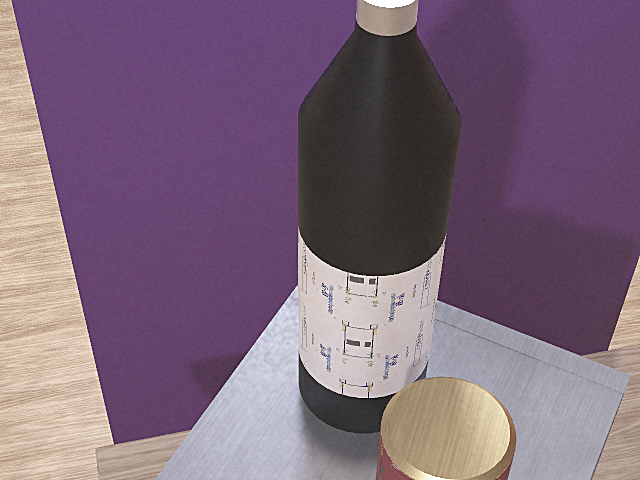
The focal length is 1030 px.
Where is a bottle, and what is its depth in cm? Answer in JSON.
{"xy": [372, 217], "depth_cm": 54.3}
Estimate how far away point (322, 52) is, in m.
1.091
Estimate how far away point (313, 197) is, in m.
0.556
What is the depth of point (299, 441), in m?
0.680
